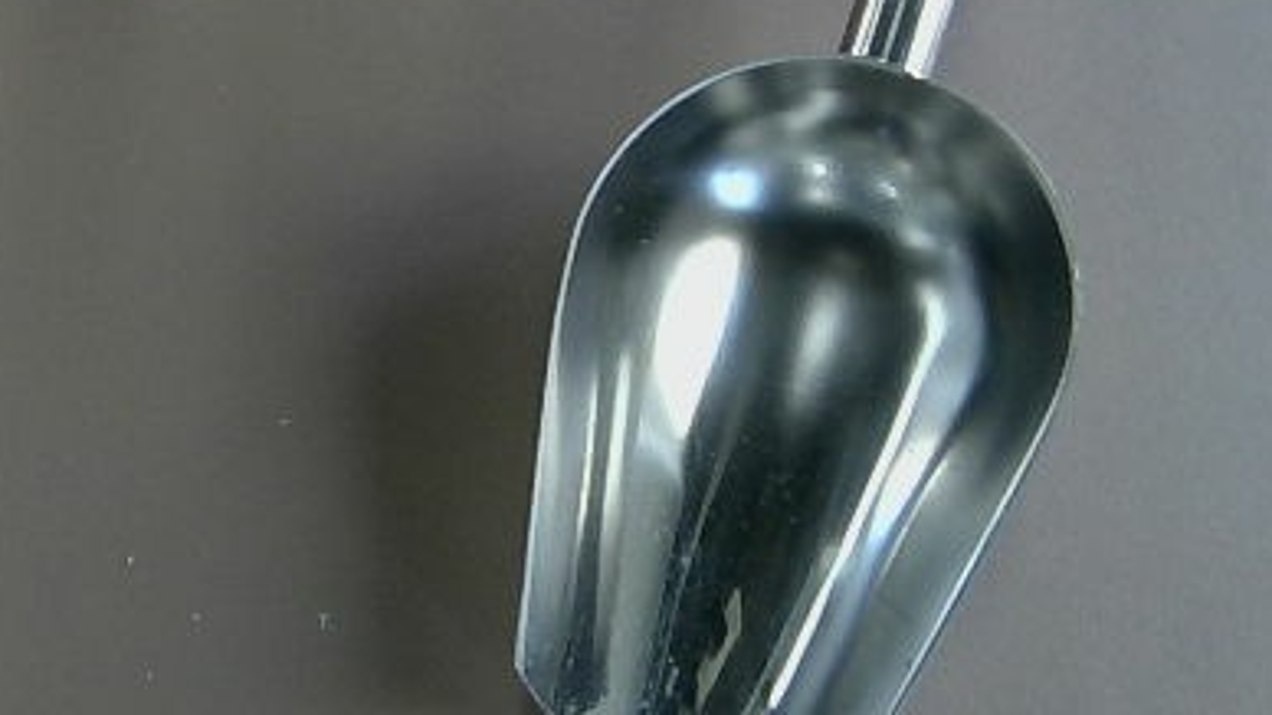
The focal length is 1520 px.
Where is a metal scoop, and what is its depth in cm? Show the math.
Pixel: (817, 306)
Edge pixels: (619, 152), (1067, 252)
Size in the image = sqrt((1067 - 619)^2 + (252 - 152)^2) = 459 px
Actual size ≈ 8.6 cm
Depth = focal length * actual size / size in the image = 1520 * 8.6 / 459 = 28.5 cm
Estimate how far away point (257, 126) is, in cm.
34.4
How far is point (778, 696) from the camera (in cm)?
29.3
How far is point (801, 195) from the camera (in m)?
0.305
